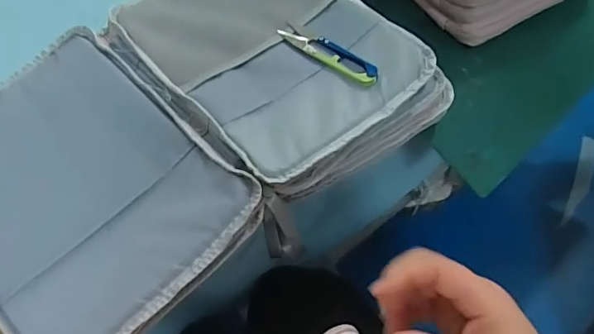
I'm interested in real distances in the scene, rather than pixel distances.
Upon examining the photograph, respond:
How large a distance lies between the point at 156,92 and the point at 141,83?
0.78 inches

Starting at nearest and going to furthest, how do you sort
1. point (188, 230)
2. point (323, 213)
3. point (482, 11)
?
point (188, 230)
point (482, 11)
point (323, 213)

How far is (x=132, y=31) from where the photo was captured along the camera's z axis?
495 mm

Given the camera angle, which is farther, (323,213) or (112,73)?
(323,213)

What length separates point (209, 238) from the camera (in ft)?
1.296

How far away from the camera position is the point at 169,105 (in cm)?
45.0

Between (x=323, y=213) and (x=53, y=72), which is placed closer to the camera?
(x=53, y=72)

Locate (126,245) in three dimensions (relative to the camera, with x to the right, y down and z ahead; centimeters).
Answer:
(-14.2, 6.5, 40.1)

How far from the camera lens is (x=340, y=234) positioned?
0.724 m

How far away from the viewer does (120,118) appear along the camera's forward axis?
45.0 centimetres

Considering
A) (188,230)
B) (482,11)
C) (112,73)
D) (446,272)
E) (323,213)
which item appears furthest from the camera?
(323,213)

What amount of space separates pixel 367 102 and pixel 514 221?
91.3cm

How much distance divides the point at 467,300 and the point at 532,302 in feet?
3.413

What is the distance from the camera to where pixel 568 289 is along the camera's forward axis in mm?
1116

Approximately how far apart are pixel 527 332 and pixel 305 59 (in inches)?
12.26

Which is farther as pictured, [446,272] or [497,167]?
[497,167]

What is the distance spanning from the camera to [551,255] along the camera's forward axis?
1.143 meters

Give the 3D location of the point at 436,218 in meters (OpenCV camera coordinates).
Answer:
(0.374, 0.139, 1.293)

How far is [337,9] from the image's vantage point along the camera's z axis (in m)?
0.508

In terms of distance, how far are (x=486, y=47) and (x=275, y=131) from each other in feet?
0.960

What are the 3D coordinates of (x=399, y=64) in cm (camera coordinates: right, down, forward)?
(10.0, -9.9, 46.6)

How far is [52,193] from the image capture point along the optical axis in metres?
0.420

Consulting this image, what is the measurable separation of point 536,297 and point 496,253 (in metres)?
0.134
